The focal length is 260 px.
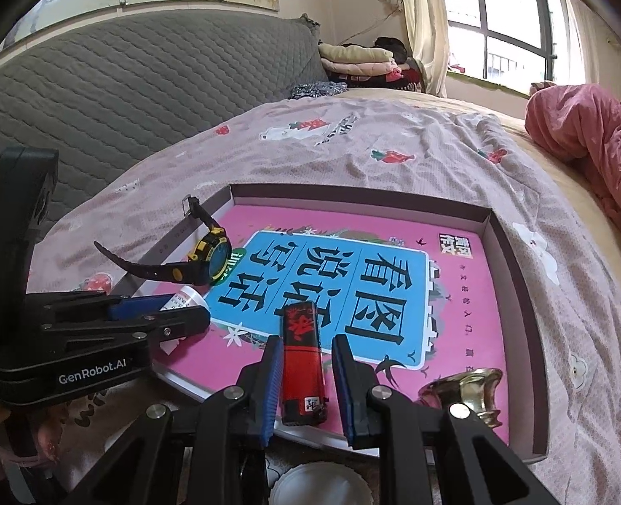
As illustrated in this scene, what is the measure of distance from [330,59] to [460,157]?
1560 millimetres

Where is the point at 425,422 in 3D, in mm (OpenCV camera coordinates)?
(36, 51, 61)

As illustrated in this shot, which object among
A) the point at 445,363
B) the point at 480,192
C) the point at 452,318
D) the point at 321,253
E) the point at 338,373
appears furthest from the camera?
the point at 480,192

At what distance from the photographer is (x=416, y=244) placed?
0.220 meters

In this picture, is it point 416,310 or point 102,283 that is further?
point 102,283

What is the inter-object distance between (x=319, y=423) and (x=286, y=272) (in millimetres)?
122

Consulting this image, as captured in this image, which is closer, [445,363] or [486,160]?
[445,363]

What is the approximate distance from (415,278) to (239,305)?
13.6 cm

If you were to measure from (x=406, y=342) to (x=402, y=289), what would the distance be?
46 millimetres

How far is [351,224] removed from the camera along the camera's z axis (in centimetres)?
25.2

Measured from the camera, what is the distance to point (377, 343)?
0.148m

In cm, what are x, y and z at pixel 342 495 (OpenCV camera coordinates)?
(1.6, 11.5, 8.2)

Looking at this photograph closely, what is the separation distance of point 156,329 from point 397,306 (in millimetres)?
151

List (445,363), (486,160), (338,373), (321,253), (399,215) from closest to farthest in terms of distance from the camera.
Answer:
1. (338,373)
2. (445,363)
3. (321,253)
4. (399,215)
5. (486,160)

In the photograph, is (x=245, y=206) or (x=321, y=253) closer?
(x=321, y=253)

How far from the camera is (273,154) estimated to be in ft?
1.459

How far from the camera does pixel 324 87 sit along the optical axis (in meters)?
1.203

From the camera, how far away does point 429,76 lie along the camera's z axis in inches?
67.97

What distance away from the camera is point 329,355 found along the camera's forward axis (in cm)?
14.6

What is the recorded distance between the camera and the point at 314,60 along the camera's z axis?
134.1 centimetres

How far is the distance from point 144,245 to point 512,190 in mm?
520

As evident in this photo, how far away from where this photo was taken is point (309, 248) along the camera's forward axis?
22.9cm

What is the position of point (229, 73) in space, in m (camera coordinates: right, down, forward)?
(-0.315, -0.720, 0.810)
